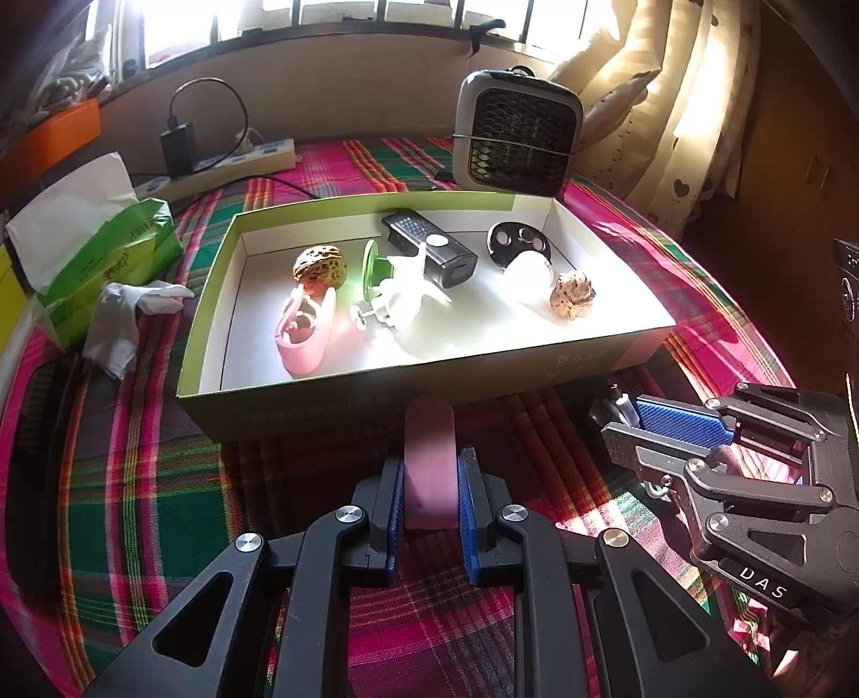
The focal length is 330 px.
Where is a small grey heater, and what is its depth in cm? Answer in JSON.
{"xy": [515, 134], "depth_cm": 23.3}
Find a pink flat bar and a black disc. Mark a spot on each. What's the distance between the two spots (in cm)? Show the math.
Pink flat bar: at (429, 462), depth ≈ 10.5 cm
Black disc: at (518, 244), depth ≈ 20.5 cm
Gap across the image ≈ 12.7 cm
Depth gap = 20.5 - 10.5 = 10.0 cm
Straight-line distance = sqrt(gap across the image^2 + depth gap^2) = sqrt(12.7^2 + 10.0^2) = 16.2 cm
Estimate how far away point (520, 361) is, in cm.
12.7
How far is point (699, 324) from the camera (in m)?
0.217
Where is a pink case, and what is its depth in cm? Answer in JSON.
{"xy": [303, 338], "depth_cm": 14.2}
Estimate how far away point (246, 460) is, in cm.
11.9
